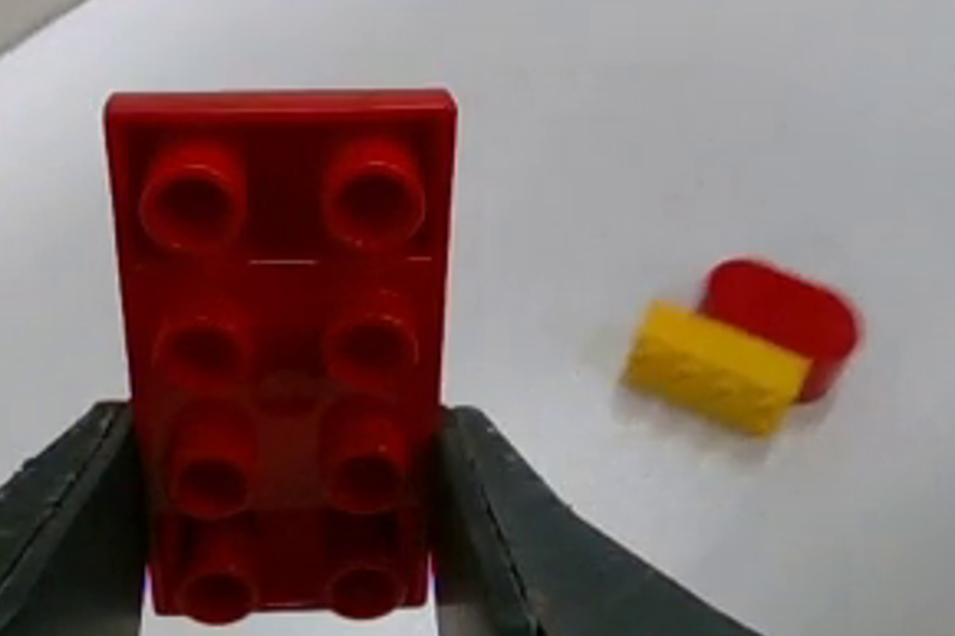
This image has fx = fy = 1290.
open gripper how much for the small red plastic brick seen at 278,215? I need it in metres.
Answer:
0.032 metres.
